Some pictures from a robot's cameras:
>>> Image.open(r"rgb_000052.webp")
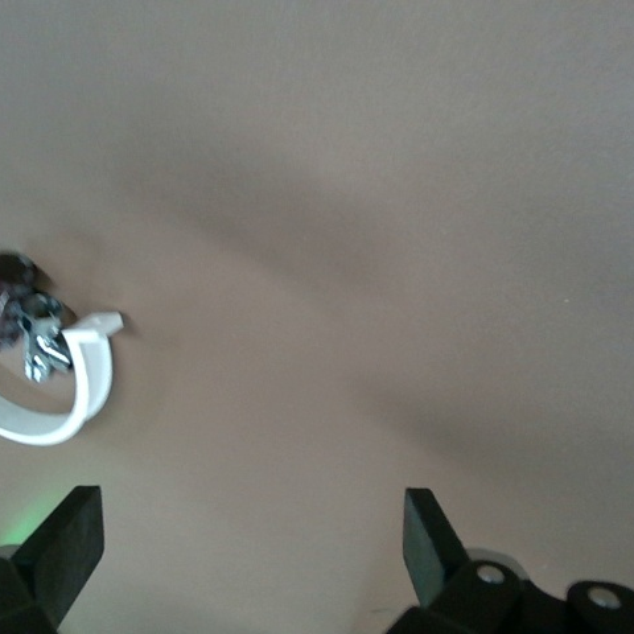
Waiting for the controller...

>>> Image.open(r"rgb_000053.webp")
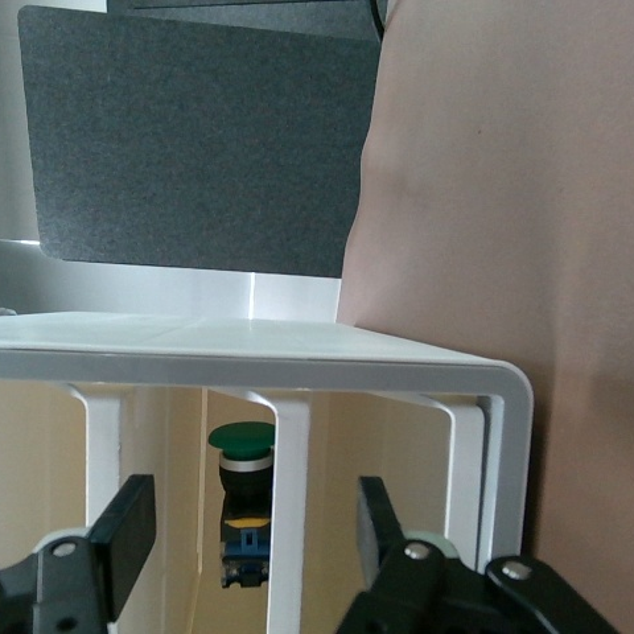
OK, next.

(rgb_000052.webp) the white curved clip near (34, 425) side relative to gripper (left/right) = left
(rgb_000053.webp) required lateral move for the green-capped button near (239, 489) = left
